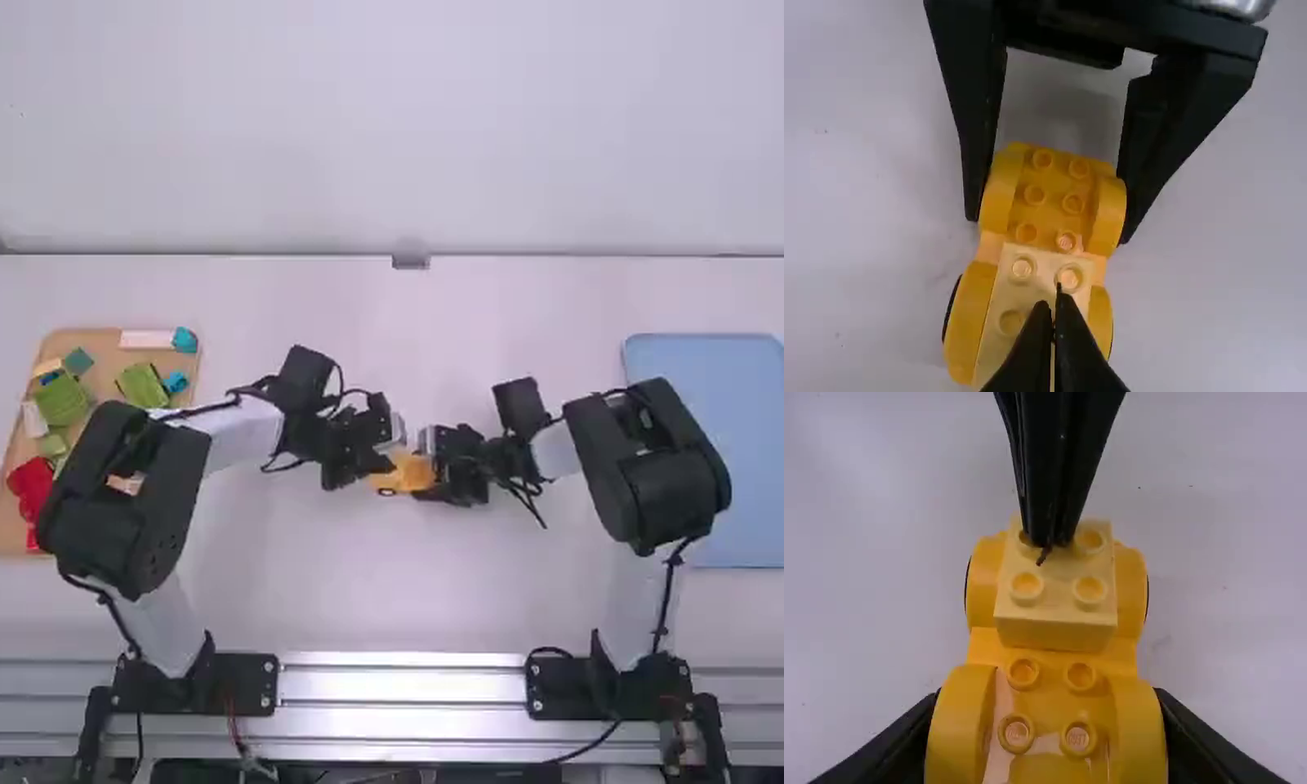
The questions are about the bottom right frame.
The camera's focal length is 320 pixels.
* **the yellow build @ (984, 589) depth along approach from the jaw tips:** 0.6 in
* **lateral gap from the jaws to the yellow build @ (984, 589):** Left by 0.8 in
